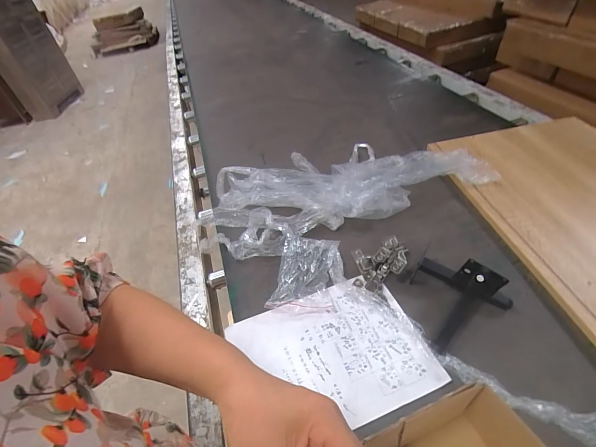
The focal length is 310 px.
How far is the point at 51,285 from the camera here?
23.8 centimetres

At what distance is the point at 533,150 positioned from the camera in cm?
78.7

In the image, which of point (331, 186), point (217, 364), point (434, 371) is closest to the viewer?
point (217, 364)

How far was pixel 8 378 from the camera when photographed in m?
0.177

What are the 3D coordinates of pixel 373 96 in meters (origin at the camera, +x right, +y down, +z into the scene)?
(0.284, -0.474, 1.179)

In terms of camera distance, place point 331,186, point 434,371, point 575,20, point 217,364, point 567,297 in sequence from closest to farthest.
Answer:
point 217,364, point 434,371, point 567,297, point 331,186, point 575,20

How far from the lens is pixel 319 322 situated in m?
0.523

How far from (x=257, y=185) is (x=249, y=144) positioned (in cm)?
49.9

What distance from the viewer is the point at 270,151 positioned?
44.21 inches

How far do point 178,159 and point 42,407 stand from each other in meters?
0.894

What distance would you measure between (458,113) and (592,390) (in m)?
0.831

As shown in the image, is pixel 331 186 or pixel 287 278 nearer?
pixel 287 278

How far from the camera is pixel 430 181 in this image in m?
0.747

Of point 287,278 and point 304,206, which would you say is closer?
point 287,278

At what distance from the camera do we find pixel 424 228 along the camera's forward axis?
650mm

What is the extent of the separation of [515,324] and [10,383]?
593 millimetres

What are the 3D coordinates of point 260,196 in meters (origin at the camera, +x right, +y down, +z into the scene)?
(-0.080, -0.058, 0.662)

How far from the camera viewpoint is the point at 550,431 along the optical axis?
38.0 centimetres

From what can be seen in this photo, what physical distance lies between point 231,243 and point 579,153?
2.782 ft

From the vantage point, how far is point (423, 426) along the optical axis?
1.307 ft

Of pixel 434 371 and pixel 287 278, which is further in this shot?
pixel 287 278

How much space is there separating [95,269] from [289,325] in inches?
12.40

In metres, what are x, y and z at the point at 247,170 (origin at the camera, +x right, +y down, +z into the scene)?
(-0.119, -0.127, 0.748)
